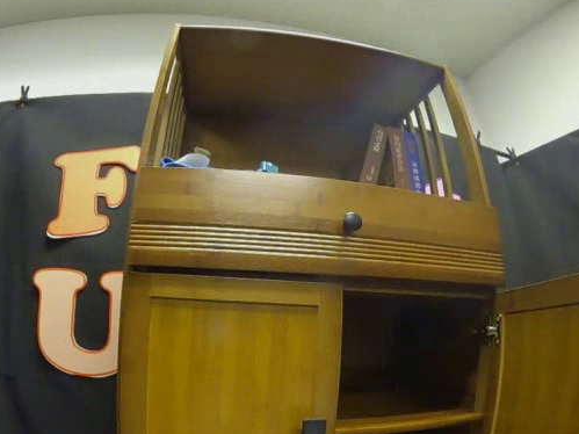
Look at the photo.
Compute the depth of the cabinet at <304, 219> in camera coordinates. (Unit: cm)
46.8

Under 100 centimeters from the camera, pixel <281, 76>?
Yes

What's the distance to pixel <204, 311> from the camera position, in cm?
40.8

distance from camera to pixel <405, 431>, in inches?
16.2

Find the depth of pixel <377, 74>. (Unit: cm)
79.1

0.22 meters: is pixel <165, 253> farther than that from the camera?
Yes

